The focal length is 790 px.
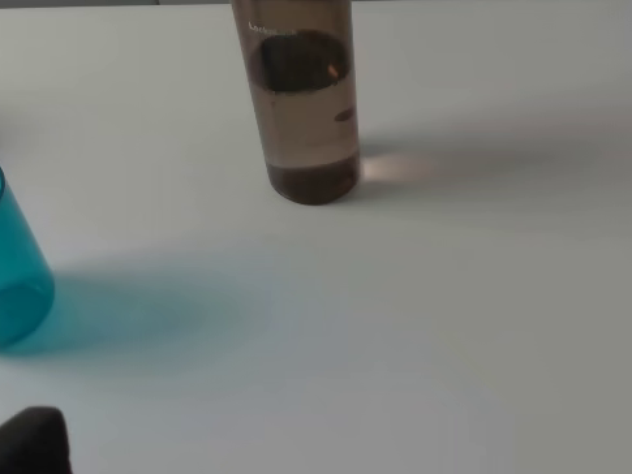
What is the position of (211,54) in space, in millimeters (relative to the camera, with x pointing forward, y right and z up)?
(567, -74, 130)

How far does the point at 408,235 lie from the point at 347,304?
59 millimetres

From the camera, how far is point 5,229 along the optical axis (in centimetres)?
35.0

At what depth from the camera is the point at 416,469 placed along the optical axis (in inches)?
13.42

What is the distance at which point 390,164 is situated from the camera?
1.553 feet

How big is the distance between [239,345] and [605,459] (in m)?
0.173

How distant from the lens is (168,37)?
582 millimetres

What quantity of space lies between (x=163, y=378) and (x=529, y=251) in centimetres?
19.9

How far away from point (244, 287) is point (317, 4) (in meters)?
0.145

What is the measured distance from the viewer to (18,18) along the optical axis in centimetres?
60.4

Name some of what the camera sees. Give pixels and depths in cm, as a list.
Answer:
- bottle [306, 85]: 39.1 cm

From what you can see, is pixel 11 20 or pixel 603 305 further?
pixel 11 20

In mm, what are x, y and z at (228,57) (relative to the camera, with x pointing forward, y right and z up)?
(564, -61, 127)

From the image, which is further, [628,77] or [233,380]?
[628,77]

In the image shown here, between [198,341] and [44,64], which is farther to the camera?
[44,64]

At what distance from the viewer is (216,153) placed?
0.496 metres

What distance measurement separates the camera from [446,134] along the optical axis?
19.39 inches

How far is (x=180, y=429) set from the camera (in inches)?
14.19
